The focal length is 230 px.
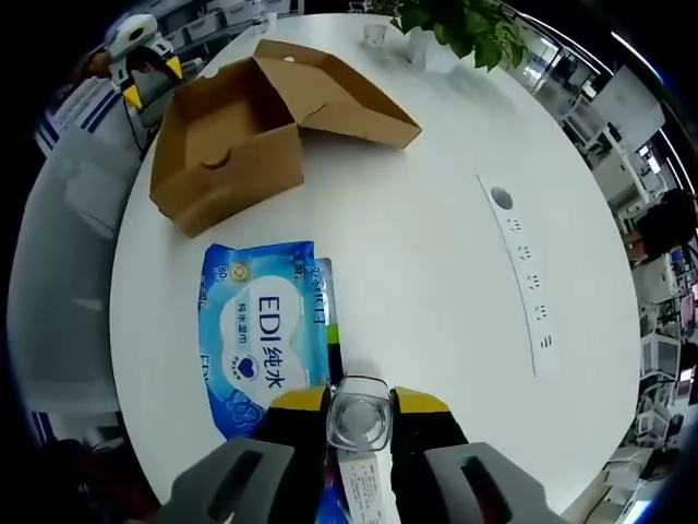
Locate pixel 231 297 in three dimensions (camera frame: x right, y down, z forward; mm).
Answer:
(-108, 14, 174)

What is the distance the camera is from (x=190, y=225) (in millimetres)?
200

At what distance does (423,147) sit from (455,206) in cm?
10.7

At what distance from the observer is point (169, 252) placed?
212mm

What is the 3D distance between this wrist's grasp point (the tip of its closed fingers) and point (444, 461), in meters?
0.083

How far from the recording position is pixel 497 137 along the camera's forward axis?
1.087ft

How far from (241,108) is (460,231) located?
0.410 m

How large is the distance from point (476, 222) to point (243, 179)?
273mm

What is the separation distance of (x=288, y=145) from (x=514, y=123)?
540 mm

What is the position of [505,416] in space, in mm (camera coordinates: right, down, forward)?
(175, 163, 201)

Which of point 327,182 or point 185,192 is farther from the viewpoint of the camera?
point 327,182

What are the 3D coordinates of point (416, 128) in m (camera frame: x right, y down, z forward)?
(0.068, -0.183, 0.228)

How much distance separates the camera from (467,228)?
0.846 feet

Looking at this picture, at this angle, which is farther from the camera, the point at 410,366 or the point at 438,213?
the point at 438,213

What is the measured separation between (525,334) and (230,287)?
1.077ft

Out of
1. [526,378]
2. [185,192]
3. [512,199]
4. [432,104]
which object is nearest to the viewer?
[185,192]

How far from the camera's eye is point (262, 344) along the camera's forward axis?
6.59 inches

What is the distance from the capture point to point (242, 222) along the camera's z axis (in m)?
0.231

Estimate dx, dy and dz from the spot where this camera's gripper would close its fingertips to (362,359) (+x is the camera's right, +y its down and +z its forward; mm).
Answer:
(-8, 19, 80)

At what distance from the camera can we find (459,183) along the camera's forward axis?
27.7 centimetres

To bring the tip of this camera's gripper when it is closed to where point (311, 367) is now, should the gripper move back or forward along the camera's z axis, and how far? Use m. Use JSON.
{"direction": "forward", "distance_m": 0.040}

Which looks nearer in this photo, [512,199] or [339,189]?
[339,189]

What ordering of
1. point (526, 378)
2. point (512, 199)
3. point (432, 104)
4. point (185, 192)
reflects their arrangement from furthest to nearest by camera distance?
point (432, 104), point (512, 199), point (526, 378), point (185, 192)

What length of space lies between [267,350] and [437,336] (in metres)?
0.161

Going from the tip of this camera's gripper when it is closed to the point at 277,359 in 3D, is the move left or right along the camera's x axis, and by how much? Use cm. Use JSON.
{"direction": "left", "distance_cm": 7.6}

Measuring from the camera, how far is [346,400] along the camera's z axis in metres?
0.092

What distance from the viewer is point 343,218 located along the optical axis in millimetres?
243
